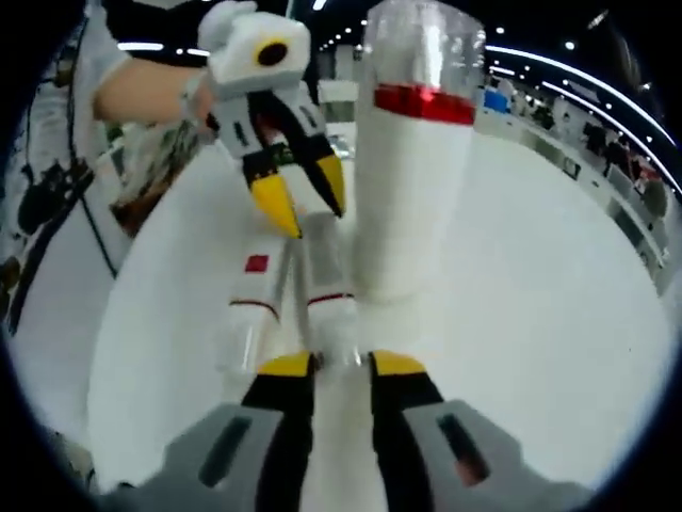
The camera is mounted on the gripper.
1. What's the camera depth reading for the point at (264, 120)? Reply in plain English.
About 16.9cm.
2. For this image, determine the depth of the tall bottle located at (410, 181). Reply in plain English.
The tall bottle located at (410, 181) sits about 8.1cm away.
3. Is the point at (205, 227) or is the point at (465, 209) the farther one from the camera? Reply in plain English.
The more distant is the point at (465, 209).
4. Please report the distance between the lens and the point at (374, 307). Reply in plain English.
Somewhere near 15.4cm.
5. Could you tell me how far apart the point at (304, 339) and the tall bottle located at (410, 181) really are? Reply in plain English.
Somewhere around 11.2cm.
6. Now find how far the point at (393, 189) is from the point at (264, 120). Reply in plain English.
I'd say 15.7cm.
7. What depth would a depth sensor at the camera report for the point at (393, 189)? Reply in plain English.
Close to 8.6cm.
8. What's the as-the-crow-flies distance from the point at (374, 307) to the point at (205, 227)? Reply in plain English.
About 19.8cm apart.
